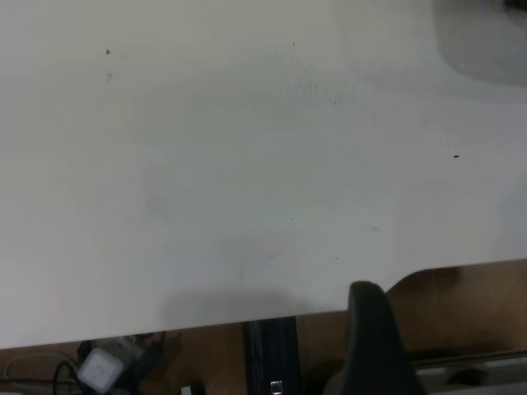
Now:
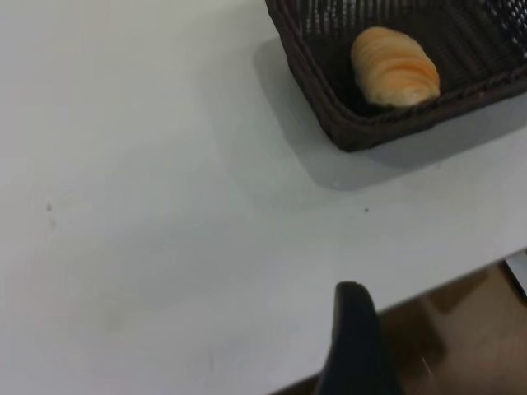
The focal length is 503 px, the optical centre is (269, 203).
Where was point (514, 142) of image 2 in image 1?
out of view
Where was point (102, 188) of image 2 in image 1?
[170, 45]
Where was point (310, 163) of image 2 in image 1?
[410, 81]
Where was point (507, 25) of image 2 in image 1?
out of view
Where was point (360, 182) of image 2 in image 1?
[460, 120]
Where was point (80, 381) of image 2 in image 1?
[108, 248]
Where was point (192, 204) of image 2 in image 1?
[263, 93]
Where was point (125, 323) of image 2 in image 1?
[165, 204]
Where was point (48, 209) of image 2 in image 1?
[108, 53]
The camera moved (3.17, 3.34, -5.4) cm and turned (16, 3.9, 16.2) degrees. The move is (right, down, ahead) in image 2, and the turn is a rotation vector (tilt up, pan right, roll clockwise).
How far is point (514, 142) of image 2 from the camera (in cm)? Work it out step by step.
Match in image 1: out of view, so can't triangulate
Estimated depth ~ 51.4 cm
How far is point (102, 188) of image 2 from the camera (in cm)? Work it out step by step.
Match in image 1: (170, 45)
Lens distortion: small
With the camera's turn undone = (170, 45) rotated by (-16, -3.9, -16.2) degrees = (119, 225)
Disparity in y = 225 - 188 = 37 px
Pixels from centre = 225 - 203 = 22 px
Depth = (focal length * move down - pixels from centre * move ahead) / disparity = (503 * 3.34 - 22 * (-5.4)) / 37 = (1680.02 - (-118.8)) / 37 = 1798.82 / 37 = 48.6 cm
